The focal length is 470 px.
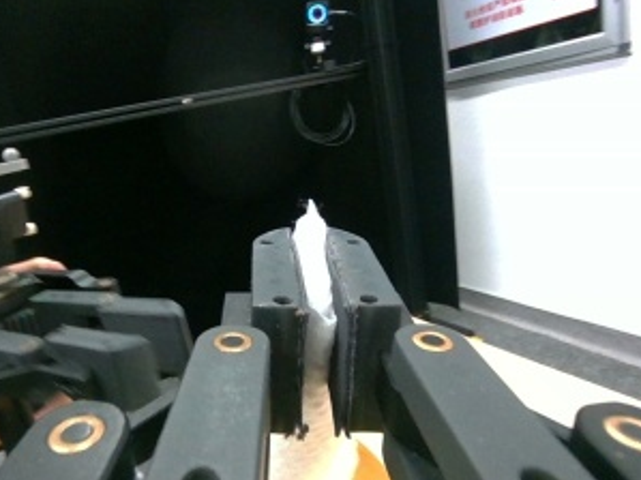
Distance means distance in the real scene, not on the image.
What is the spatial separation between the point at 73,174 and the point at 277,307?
51.52 inches

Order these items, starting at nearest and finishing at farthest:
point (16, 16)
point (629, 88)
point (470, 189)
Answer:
point (16, 16), point (629, 88), point (470, 189)

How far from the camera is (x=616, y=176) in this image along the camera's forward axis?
143.2cm

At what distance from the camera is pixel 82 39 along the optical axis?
1157 mm

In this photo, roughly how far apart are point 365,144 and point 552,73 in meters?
0.60

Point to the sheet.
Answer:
(307,232)

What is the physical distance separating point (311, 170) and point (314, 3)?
0.55 meters

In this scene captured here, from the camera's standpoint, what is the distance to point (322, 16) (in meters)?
1.56

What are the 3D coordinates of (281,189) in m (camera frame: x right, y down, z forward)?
(-0.134, -0.170, 1.566)

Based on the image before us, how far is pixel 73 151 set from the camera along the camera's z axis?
119.0cm

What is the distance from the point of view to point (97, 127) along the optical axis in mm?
1219

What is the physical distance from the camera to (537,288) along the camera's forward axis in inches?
68.64

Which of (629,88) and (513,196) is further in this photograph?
(513,196)

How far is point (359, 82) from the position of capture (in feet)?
5.42

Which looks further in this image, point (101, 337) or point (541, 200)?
point (541, 200)

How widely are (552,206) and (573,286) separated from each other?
0.27m

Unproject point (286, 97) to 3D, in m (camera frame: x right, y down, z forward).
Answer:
(-0.118, -0.476, 1.549)

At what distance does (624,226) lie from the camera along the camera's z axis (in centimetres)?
145.4
